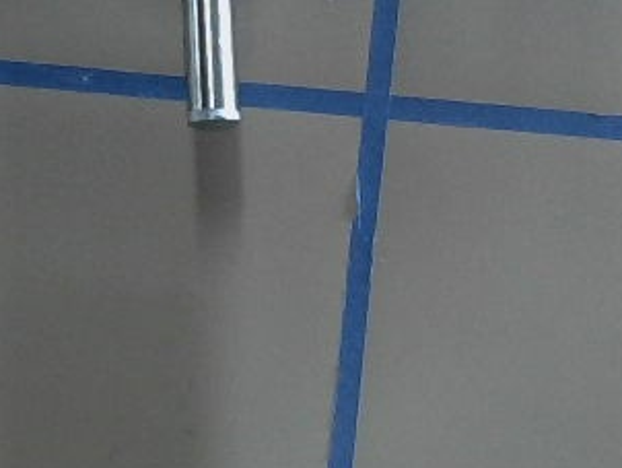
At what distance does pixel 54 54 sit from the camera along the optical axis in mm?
385

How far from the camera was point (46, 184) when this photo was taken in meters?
0.39

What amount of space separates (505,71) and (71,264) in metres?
0.19

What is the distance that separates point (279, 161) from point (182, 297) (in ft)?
0.22

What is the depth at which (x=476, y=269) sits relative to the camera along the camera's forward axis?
384 mm

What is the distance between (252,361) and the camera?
0.39 m

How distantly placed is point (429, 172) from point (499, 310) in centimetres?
6.2

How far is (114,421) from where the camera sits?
38.6 cm

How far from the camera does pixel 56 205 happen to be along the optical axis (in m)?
0.39

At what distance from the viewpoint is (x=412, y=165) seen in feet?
1.26

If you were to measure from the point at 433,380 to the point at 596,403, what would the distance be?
0.07m

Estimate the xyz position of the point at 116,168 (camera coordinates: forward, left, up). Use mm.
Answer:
(385, 79, 27)

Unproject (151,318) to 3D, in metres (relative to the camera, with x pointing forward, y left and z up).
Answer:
(0.386, 0.065, -0.034)

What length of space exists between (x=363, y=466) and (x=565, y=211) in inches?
5.15

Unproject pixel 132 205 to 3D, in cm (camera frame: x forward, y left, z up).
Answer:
(38.5, 7.2, 1.2)

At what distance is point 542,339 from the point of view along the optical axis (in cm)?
38.4

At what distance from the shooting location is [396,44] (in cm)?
38.4

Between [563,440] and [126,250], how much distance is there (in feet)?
0.63
